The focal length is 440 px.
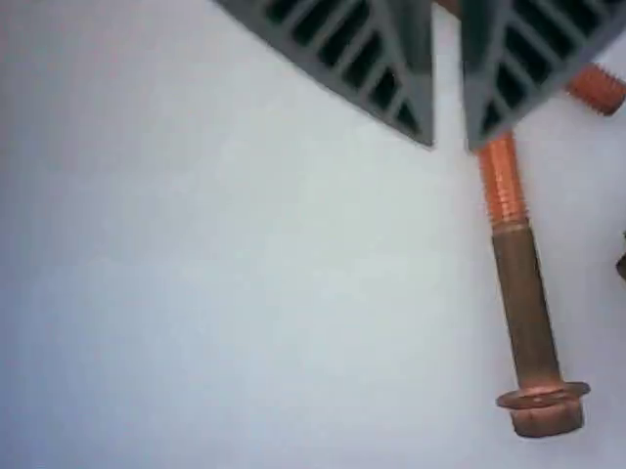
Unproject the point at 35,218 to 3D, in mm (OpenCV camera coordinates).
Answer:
(-140, -8, 225)

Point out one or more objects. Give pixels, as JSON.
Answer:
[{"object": "long bolt", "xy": [523, 293]}]

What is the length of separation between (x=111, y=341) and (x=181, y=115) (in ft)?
0.400

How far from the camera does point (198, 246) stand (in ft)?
0.753

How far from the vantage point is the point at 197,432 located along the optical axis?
0.229 metres

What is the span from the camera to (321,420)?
232mm

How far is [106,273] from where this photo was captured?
9.00 inches

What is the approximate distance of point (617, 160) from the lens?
0.245 metres

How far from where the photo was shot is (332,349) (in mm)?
233

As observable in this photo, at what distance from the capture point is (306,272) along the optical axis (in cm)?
23.3

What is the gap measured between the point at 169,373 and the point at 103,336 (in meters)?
0.039

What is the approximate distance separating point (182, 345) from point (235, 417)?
4.6 centimetres

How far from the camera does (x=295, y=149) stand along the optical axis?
233 millimetres

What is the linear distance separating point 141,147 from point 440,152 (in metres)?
0.158

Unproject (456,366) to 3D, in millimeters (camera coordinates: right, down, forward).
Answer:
(77, 70, 236)
